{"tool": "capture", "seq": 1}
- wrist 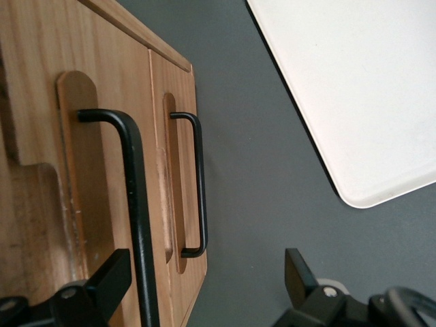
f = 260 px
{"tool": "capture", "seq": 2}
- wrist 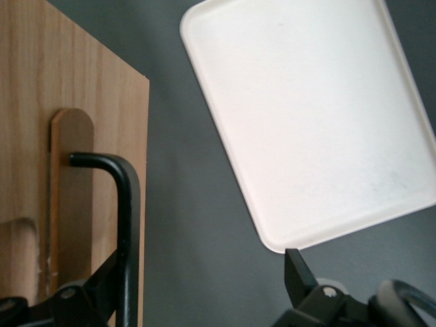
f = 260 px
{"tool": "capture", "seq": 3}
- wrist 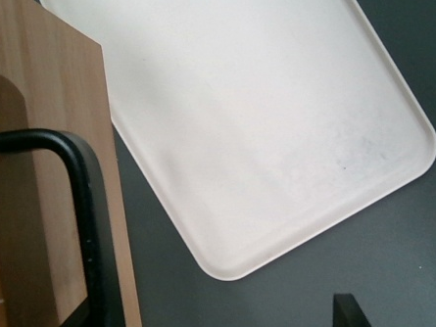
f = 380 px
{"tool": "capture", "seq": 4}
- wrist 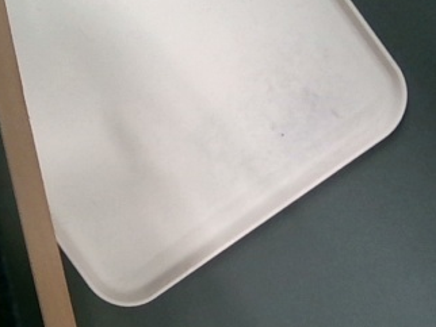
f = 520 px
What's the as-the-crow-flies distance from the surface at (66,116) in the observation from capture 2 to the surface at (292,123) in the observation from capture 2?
12.0 inches.
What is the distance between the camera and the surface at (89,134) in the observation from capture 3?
9.1 inches.
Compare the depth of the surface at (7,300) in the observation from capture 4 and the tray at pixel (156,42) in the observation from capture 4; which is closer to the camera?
The surface at (7,300) in the observation from capture 4.
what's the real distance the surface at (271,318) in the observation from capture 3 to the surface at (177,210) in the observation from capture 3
6.0 inches.
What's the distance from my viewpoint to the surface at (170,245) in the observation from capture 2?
16.2 inches.
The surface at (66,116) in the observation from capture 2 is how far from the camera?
5.3 inches.
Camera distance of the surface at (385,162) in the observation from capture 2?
14.5 inches.
